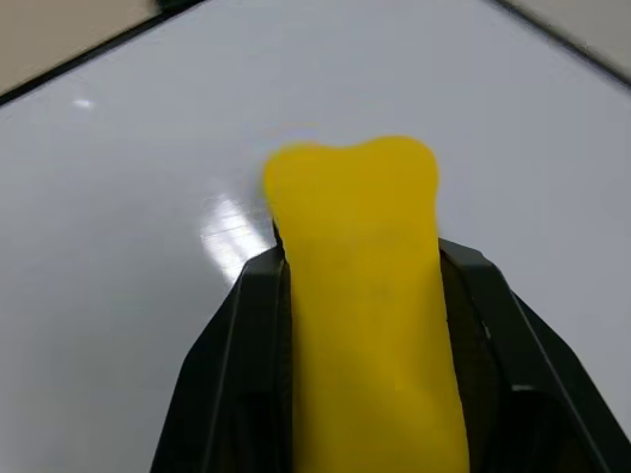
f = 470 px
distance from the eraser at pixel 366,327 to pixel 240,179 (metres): 0.060
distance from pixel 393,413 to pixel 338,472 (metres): 0.012
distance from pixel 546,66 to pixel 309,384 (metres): 0.114
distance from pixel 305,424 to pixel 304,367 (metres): 0.009
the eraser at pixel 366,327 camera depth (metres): 0.081
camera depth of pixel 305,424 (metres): 0.077
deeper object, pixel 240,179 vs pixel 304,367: pixel 240,179
